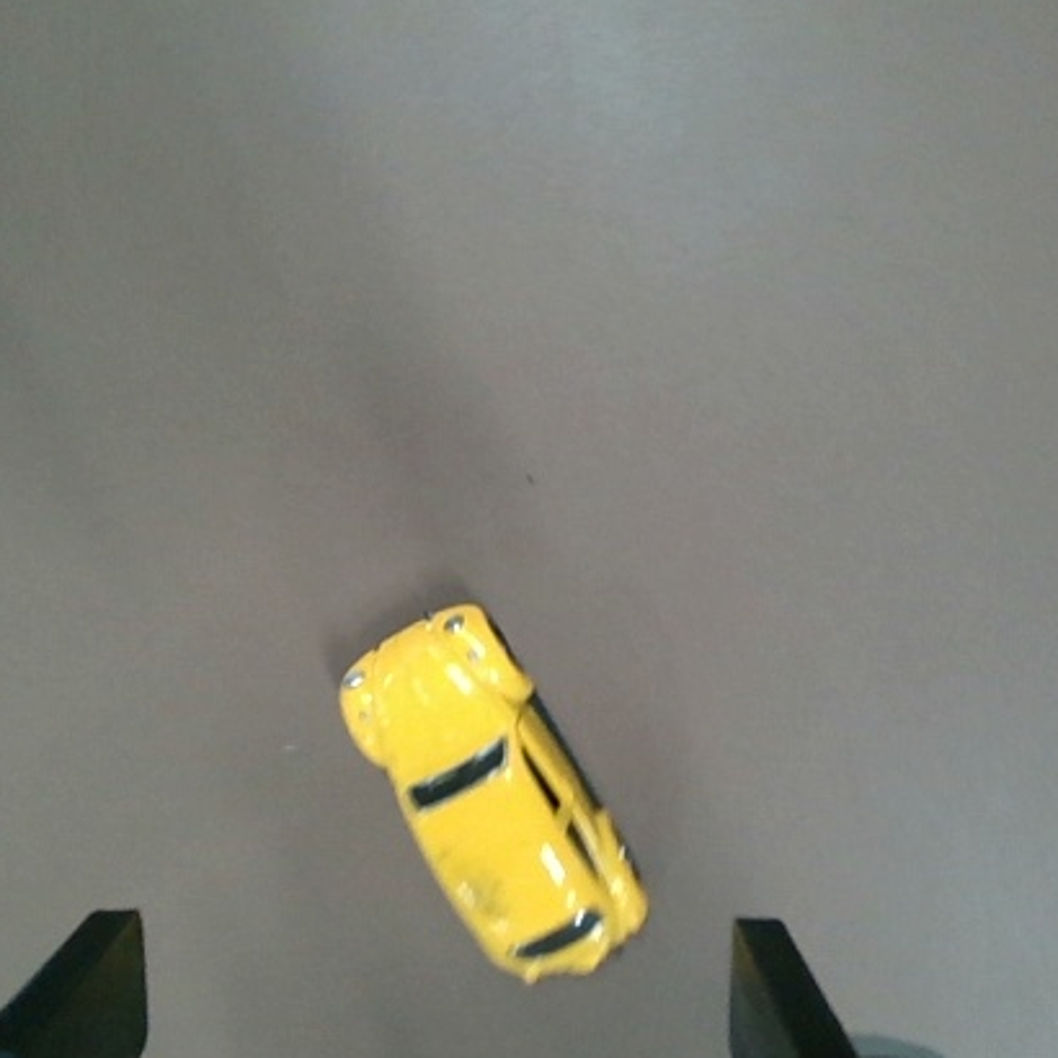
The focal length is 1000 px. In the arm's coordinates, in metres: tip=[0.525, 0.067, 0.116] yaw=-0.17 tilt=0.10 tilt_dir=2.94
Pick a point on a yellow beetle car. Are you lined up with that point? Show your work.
Yellow beetle car: pixel (509, 821)
Where the gripper would land: (496, 781)
Offset right in the image ≈ 0.003 m
Offset up in the image ≈ -0.011 m
Image right, in the arm's axes = (cos(yaw), sin(yaw)) = (cos(-0.17), sin(-0.17)) = (0.986, -0.169)
Image up, in the arm's axes = (-sin(yaw), cos(yaw)) = (0.169, 0.986)
Move = offset right × image right + offset up × image up = 0.003 × (0.986, -0.169) + (-0.011) × (0.169, 0.986) = (0.001, -0.011) m
Goal = tip + move = (0.525, 0.067) + (0.001, -0.011) = (0.526, 0.056) m
Distance to move = √(0.001² + (-0.011)²) = 0.011 m
Lined up (within 0.02 m)? 0.011 < 0.02, so yes
